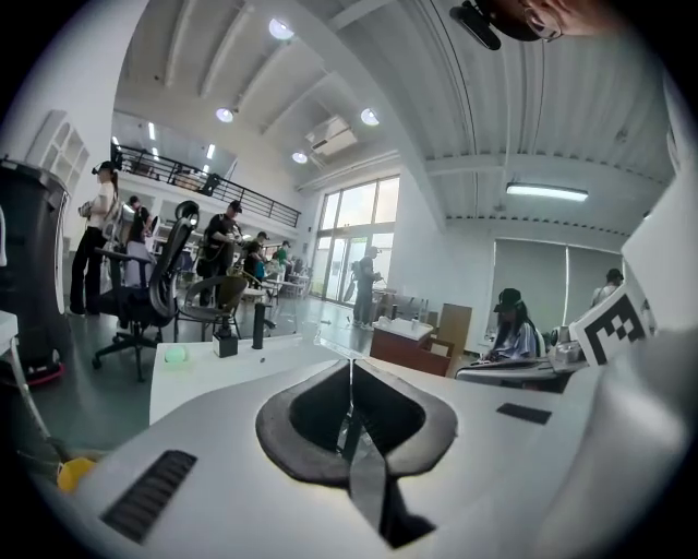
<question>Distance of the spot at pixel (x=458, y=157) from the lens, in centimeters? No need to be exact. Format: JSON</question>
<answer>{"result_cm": 155}</answer>
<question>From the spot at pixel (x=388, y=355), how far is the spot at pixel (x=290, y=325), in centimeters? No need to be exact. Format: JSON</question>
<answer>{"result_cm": 165}</answer>
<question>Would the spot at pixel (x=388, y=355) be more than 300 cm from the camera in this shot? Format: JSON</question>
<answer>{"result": false}</answer>
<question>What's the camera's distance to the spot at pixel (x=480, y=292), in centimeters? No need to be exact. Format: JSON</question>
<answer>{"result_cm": 282}</answer>
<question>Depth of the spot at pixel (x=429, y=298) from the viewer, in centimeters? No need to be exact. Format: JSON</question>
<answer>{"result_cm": 340}</answer>
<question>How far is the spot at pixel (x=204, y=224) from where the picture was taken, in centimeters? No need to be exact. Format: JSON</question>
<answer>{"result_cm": 437}</answer>
